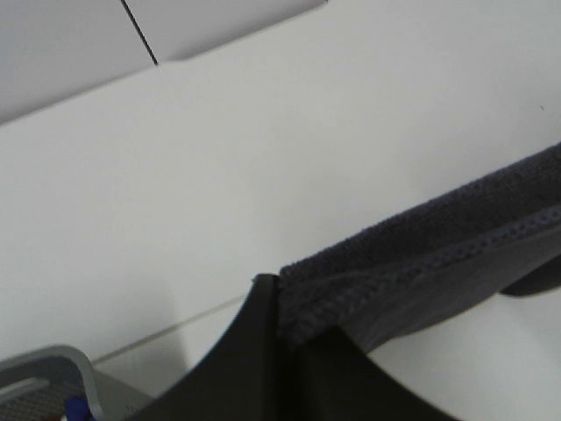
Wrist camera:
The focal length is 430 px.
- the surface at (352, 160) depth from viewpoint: 69 centimetres
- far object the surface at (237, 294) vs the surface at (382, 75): the surface at (382, 75)
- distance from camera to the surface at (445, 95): 72 centimetres
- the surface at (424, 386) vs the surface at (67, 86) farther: the surface at (67, 86)
